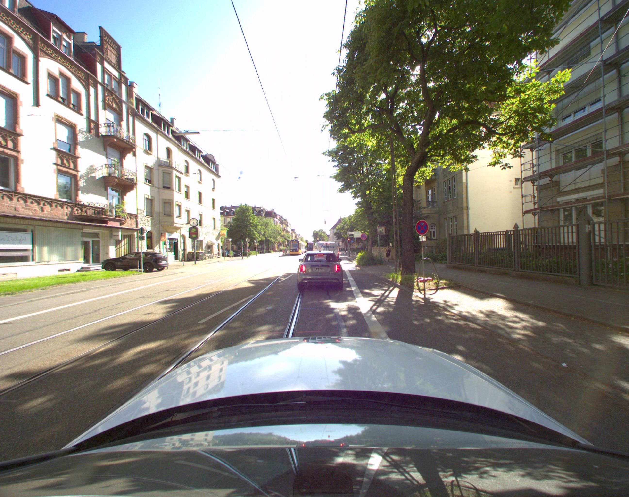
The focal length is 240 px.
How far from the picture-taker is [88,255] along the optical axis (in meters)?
20.2

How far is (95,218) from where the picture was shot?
60.1 feet

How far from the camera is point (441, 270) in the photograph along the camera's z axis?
13.3 meters

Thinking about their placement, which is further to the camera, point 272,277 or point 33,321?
point 272,277

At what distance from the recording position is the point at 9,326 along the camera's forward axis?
5213mm

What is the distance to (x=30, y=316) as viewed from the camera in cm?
601

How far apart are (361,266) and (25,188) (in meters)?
22.7

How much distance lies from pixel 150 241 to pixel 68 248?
8939mm

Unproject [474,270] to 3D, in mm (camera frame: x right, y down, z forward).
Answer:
(8193, 1213, 12404)

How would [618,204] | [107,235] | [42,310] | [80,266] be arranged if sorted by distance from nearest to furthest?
[42,310] < [618,204] < [80,266] < [107,235]

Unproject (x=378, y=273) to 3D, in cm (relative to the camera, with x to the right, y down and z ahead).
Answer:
(362, 155, 1419)

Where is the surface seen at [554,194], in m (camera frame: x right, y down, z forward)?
(14.03, -3.12, 14.02)

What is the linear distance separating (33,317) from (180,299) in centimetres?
322

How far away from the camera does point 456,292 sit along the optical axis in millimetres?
7853

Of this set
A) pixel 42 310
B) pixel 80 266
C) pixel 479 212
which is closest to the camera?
pixel 42 310

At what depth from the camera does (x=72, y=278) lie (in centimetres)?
1215

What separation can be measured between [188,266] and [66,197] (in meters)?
10.4

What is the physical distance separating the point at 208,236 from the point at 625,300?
140ft

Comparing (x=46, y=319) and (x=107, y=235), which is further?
(x=107, y=235)

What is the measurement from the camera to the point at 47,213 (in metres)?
15.5

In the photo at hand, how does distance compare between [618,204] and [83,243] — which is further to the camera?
[83,243]

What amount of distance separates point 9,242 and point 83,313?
13935 millimetres

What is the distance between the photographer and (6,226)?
1399 cm
